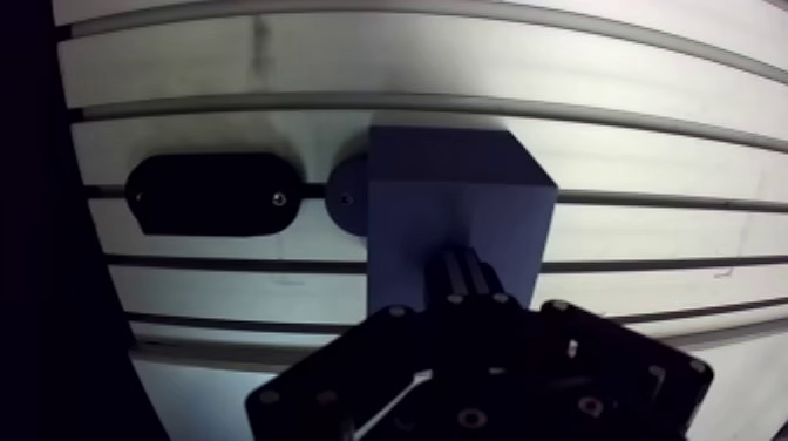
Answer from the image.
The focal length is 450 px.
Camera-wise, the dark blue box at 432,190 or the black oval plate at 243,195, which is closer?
the dark blue box
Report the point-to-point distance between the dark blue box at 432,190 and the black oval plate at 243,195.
approx. 111 millimetres
